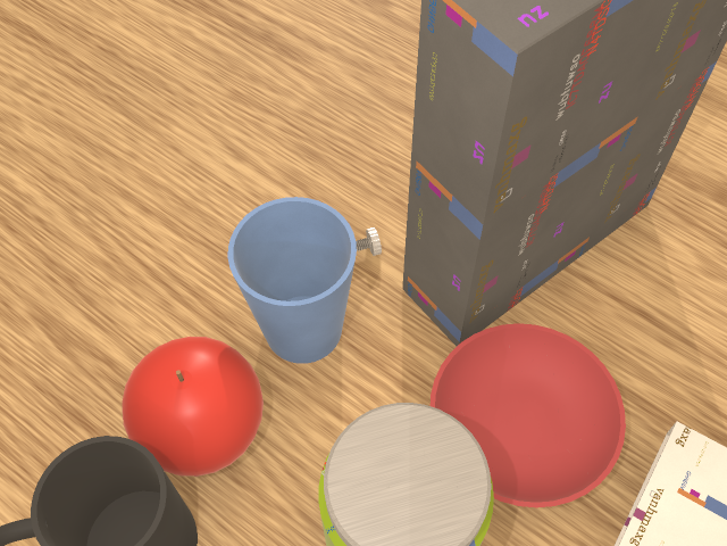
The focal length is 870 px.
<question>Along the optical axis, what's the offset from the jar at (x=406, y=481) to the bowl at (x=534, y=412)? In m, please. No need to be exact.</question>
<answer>0.13 m.</answer>
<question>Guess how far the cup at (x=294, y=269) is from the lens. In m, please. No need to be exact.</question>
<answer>0.56 m.</answer>
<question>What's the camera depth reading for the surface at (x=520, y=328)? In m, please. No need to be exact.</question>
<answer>0.54 m.</answer>
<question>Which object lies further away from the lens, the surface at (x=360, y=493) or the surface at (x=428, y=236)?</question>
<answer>The surface at (x=428, y=236).</answer>
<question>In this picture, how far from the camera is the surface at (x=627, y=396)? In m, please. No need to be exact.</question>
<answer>0.55 m.</answer>
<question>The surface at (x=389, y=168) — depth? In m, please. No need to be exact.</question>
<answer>0.64 m.</answer>
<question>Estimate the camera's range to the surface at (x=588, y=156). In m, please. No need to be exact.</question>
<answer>0.47 m.</answer>
